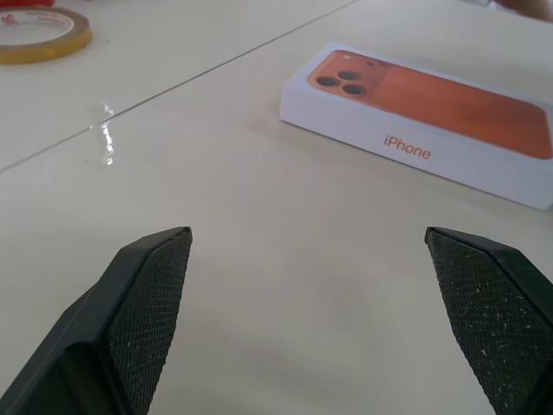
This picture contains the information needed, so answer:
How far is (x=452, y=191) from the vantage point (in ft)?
0.711

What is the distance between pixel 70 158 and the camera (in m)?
0.205

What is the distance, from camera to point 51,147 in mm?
211

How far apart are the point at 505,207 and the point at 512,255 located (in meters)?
0.165

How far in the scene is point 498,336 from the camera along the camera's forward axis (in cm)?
7.0

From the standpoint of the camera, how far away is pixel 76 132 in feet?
0.730

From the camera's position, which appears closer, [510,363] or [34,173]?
[510,363]

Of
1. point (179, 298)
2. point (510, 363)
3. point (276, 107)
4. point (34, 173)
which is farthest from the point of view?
point (276, 107)

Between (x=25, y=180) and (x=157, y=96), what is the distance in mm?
110

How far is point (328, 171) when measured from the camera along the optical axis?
219 millimetres

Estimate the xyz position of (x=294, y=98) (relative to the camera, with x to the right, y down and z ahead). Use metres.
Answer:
(0.012, -0.076, 0.238)

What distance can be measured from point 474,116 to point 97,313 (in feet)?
0.840

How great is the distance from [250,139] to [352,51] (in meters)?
0.125

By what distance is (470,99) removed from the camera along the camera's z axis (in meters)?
0.249

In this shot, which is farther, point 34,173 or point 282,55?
point 282,55

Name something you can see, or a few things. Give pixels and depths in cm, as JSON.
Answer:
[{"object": "lid", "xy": [434, 102], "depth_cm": 24.1}]

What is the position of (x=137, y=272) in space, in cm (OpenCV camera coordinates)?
(-2.8, 1.3, 6.9)

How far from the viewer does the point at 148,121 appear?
9.30 inches
